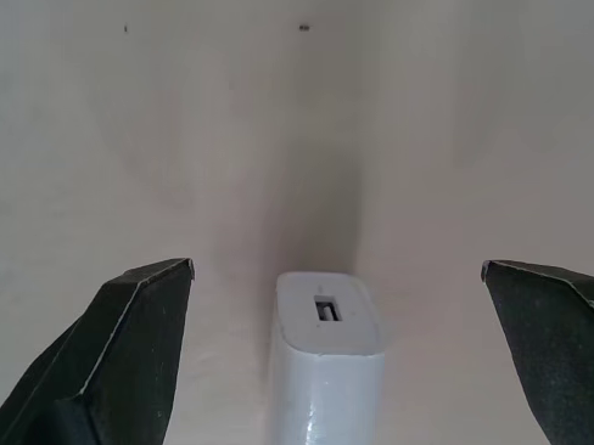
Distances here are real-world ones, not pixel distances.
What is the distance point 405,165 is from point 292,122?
0.033 meters

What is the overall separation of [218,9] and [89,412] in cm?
9.2

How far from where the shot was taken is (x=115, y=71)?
11.5 centimetres

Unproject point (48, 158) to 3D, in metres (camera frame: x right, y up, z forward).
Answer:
(-0.062, 0.016, 0.120)

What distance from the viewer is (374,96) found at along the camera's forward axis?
124mm

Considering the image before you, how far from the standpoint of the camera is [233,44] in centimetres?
11.6

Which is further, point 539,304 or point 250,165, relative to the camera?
point 250,165

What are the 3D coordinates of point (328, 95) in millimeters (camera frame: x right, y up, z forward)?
(8, 32, 122)

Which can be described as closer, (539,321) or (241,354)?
(539,321)

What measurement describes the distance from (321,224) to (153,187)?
0.045 metres

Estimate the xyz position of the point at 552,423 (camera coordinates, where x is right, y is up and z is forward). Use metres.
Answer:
(0.044, -0.035, 0.081)

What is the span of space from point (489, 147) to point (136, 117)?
9.4cm

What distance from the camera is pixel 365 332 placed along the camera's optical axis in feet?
0.348

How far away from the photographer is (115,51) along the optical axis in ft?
0.374

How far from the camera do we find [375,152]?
0.128 meters

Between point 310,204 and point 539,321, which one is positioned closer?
point 539,321

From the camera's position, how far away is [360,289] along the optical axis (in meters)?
0.114

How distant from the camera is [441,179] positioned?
0.132 metres

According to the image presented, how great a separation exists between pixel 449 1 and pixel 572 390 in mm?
94

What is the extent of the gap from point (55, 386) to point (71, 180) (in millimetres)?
74

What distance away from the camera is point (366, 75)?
4.80 inches
